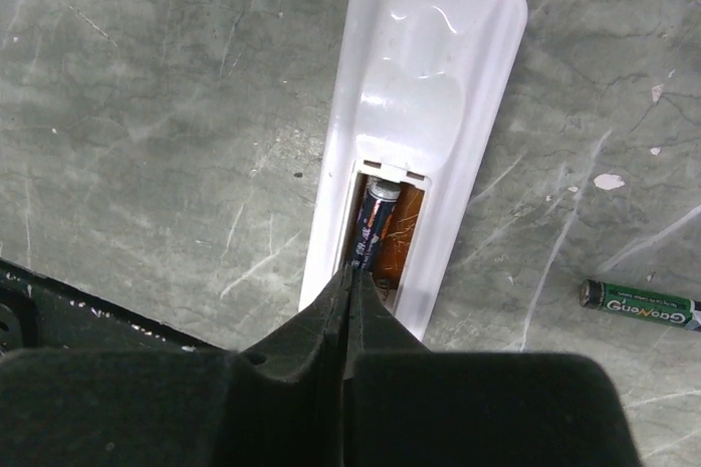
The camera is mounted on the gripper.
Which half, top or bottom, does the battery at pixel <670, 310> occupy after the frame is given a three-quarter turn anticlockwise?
bottom

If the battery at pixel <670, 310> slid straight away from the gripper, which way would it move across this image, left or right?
right

